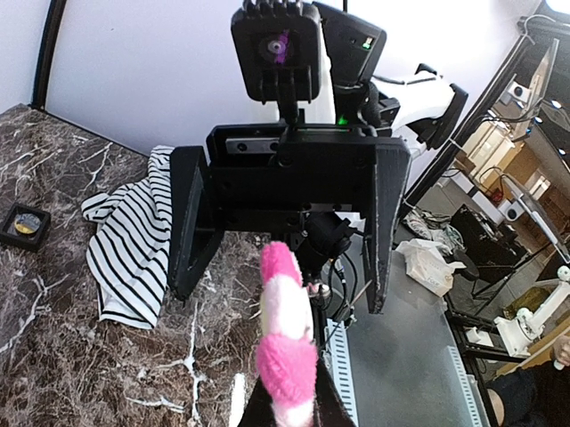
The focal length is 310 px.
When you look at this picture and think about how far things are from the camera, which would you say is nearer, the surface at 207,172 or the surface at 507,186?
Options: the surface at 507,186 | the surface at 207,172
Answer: the surface at 207,172
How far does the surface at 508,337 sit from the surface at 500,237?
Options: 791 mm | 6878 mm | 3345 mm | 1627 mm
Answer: 3345 mm
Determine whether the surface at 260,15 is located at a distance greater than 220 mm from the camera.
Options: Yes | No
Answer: No
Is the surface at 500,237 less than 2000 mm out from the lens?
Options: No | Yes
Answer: No
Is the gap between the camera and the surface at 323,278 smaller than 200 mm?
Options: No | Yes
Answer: No
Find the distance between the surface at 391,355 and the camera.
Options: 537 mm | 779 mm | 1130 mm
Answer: 537 mm
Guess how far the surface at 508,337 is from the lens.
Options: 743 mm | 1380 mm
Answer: 743 mm
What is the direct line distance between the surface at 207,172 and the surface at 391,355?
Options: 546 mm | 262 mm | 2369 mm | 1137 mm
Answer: 546 mm
